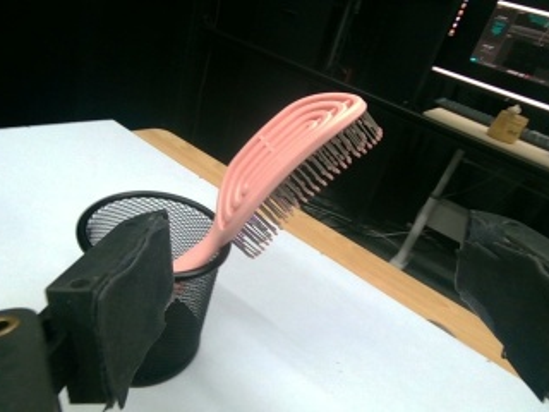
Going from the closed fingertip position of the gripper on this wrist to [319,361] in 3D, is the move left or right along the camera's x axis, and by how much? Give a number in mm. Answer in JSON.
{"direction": "right", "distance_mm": 26}

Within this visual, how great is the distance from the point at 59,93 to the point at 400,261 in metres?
1.496

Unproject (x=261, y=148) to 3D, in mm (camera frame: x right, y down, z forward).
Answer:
(-8, -37, 243)

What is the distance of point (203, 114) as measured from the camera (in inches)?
57.70

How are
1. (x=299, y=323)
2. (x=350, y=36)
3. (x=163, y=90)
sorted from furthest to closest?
(x=350, y=36), (x=163, y=90), (x=299, y=323)

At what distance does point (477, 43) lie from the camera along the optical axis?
4.401ft

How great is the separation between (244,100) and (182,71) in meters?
0.373

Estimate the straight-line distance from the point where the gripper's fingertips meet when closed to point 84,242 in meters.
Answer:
0.147

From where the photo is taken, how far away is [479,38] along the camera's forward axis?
133.5 cm

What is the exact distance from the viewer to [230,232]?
218 mm

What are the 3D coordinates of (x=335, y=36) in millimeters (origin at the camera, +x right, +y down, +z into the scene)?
(297, -821, 1800)

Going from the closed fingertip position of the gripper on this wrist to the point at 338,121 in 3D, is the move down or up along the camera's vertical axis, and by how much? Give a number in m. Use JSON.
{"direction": "up", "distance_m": 0.051}

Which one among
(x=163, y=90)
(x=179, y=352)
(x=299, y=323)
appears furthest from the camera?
(x=163, y=90)

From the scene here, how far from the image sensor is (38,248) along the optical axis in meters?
0.321

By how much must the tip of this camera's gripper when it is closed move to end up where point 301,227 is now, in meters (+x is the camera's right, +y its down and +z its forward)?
(0.025, 0.023, 0.396)

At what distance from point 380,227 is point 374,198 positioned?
1.129ft

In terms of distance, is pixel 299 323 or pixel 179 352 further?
pixel 299 323

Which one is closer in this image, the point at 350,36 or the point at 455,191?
the point at 455,191

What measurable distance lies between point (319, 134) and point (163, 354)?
16.9 centimetres

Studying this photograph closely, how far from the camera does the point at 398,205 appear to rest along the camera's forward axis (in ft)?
6.068

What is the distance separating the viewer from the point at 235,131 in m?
1.685

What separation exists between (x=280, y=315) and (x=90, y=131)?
0.393 m

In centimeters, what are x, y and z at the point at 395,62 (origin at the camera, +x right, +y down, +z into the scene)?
(52.9, -62.6, 161.2)

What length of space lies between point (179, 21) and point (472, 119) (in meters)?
1.077

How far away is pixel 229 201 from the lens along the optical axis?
238mm

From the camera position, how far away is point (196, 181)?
19.92 inches

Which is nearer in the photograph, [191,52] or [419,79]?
[191,52]
